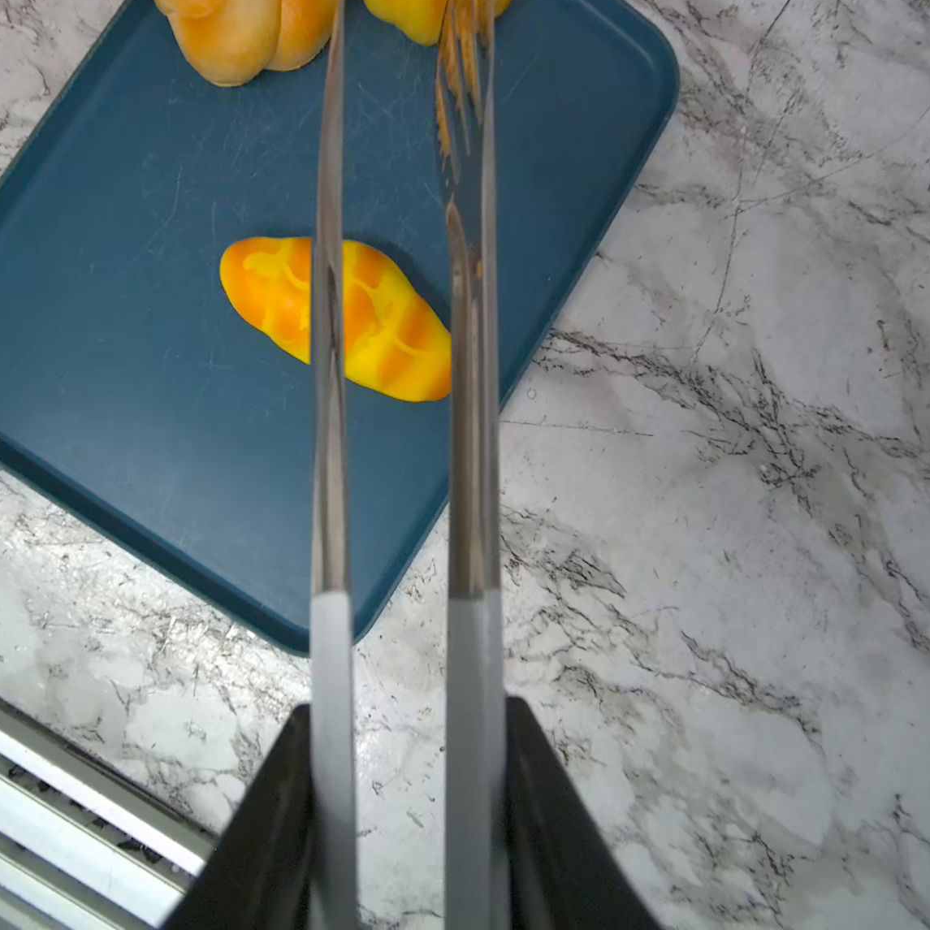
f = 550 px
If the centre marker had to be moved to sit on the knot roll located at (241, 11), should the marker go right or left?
Left
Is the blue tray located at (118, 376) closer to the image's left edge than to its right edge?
Yes
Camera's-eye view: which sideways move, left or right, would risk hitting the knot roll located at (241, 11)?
Left
